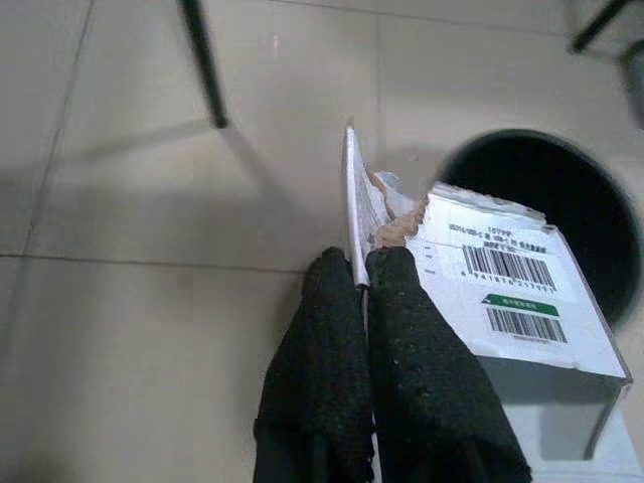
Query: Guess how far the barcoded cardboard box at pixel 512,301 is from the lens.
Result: About 136 mm.
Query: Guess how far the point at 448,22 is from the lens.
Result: About 810 mm.
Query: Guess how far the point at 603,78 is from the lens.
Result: About 821 mm.
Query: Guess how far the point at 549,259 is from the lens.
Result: About 161 mm.
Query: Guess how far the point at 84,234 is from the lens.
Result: About 607 mm.
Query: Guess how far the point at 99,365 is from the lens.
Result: About 560 mm.
